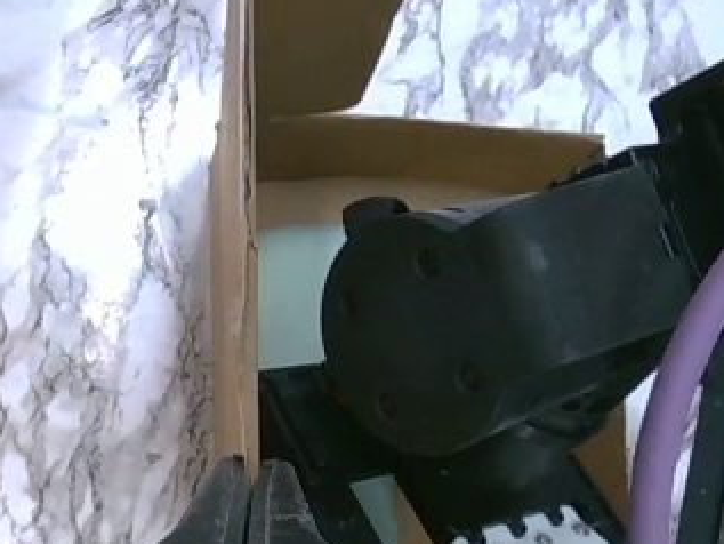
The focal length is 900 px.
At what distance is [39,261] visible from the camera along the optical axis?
1.363 feet

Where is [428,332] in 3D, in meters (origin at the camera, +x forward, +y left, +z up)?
(0.222, -0.016, -0.015)

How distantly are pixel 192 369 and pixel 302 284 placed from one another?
67 millimetres

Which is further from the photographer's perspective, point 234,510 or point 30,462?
point 30,462

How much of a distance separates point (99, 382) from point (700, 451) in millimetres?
319

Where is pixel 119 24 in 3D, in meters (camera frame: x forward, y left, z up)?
(0.453, 0.122, 0.123)

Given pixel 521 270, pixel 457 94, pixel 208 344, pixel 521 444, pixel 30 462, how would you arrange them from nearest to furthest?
1. pixel 521 270
2. pixel 521 444
3. pixel 30 462
4. pixel 208 344
5. pixel 457 94

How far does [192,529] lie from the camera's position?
10.6 centimetres

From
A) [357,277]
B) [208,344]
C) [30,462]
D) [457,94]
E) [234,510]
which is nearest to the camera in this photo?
[234,510]

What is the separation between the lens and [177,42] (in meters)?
0.458

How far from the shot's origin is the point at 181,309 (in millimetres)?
428

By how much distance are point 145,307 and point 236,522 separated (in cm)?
32.8

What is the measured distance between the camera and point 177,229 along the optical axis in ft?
1.433

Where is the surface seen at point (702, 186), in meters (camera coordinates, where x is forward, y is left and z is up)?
(0.226, -0.082, 0.020)

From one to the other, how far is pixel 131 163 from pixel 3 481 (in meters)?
0.163

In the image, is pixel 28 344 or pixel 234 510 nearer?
pixel 234 510

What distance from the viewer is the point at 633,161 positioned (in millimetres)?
226

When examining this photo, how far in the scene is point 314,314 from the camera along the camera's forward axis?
43.1 centimetres

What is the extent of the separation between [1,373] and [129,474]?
7.5 cm

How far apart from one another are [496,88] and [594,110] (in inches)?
2.30

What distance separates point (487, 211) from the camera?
200mm

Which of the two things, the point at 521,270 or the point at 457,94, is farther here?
the point at 457,94

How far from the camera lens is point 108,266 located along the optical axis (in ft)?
1.390
